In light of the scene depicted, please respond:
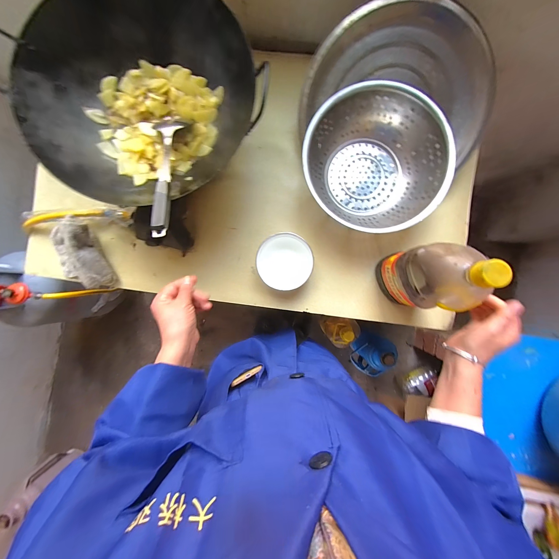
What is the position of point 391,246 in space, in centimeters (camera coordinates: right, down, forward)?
(30.0, -8.7, 63.1)

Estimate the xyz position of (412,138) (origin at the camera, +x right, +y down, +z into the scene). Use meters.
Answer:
(0.321, -0.340, 0.572)

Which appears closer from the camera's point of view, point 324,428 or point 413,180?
point 324,428

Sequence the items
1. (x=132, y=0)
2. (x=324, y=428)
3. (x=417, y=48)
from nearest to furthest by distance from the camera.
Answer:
(x=324, y=428) < (x=132, y=0) < (x=417, y=48)

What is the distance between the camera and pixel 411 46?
0.526 m

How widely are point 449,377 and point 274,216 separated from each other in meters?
0.504

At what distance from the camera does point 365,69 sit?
0.568m

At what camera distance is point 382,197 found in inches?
24.31

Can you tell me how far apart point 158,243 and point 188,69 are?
39.4cm

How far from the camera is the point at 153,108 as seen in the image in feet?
1.757

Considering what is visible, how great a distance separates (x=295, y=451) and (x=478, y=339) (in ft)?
1.148

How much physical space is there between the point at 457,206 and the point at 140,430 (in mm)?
806

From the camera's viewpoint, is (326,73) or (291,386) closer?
(291,386)

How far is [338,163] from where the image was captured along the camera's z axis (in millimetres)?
618

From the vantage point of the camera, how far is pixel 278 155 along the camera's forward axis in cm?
63.2

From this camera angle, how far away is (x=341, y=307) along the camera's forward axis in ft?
2.080

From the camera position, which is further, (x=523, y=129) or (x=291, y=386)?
(x=523, y=129)

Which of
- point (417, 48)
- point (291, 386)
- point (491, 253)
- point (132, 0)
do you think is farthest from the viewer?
point (491, 253)

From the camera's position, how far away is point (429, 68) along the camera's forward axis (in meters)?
0.541

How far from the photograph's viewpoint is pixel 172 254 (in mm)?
652

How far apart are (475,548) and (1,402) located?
170.2 centimetres

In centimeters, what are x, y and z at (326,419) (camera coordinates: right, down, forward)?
(4.8, 14.4, 24.3)

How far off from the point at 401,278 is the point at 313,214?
0.892 ft
